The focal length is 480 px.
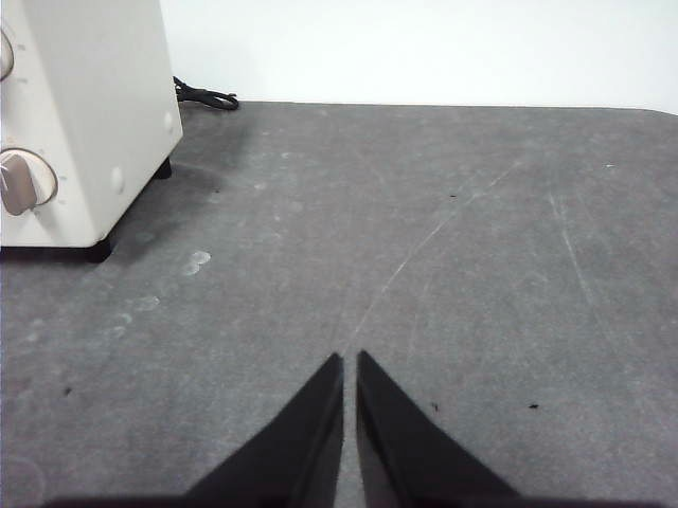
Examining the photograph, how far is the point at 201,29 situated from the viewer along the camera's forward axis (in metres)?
0.635

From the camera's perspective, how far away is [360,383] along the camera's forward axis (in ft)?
0.334

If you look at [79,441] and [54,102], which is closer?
[79,441]

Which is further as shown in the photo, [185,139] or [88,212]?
[185,139]

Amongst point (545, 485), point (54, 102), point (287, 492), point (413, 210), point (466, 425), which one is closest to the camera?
point (287, 492)

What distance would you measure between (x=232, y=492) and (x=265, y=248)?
31.4 centimetres

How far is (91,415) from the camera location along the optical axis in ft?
0.799

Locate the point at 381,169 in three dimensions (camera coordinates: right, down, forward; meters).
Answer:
(0.037, -0.088, 0.507)

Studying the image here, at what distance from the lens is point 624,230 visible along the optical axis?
41.4cm

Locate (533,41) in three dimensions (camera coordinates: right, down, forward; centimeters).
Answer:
(25.2, -28.6, 65.1)

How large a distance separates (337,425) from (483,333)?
0.218m

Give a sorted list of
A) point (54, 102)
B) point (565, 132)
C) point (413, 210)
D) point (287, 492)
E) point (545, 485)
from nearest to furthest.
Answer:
point (287, 492) < point (545, 485) < point (54, 102) < point (413, 210) < point (565, 132)

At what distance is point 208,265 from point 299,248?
7.0 cm

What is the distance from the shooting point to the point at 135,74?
1.208ft

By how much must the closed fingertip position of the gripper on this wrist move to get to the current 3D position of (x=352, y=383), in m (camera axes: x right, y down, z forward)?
(0.002, 0.043, 0.140)

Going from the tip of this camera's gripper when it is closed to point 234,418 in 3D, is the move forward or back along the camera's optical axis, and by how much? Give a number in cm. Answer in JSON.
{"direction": "forward", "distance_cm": 12.1}

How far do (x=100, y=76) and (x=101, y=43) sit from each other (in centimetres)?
2.2

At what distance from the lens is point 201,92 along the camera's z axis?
63.8 cm

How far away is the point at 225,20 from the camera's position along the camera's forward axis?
24.79 inches

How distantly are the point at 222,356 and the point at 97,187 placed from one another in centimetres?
14.3

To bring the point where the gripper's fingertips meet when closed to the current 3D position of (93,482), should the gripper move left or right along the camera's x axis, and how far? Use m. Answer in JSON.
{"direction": "left", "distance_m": 0.114}

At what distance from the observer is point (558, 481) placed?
22.0cm

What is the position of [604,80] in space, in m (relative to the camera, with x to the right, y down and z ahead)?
(0.364, -0.244, 0.681)

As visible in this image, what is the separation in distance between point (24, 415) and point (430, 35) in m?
0.615

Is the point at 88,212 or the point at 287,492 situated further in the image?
the point at 88,212

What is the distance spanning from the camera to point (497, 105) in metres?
0.700

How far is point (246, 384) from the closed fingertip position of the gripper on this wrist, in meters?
0.156
